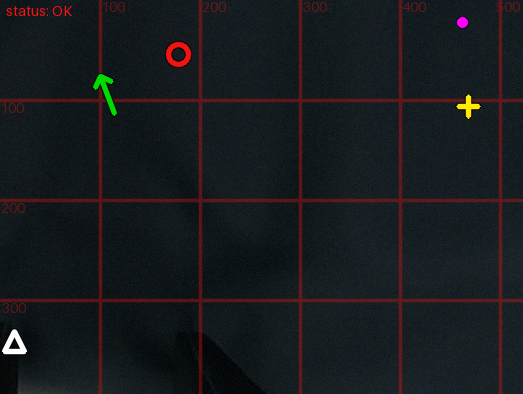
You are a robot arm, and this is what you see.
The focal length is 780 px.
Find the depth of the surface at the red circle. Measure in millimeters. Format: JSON {"estimate_mm": 133}
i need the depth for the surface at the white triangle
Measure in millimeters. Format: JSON {"estimate_mm": 146}
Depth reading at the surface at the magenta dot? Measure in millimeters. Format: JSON {"estimate_mm": 137}
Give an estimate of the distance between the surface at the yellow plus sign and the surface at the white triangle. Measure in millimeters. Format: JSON {"estimate_mm": 93}
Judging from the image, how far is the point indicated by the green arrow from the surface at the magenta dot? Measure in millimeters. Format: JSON {"estimate_mm": 60}
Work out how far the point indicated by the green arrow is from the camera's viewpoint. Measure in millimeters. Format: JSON {"estimate_mm": 133}
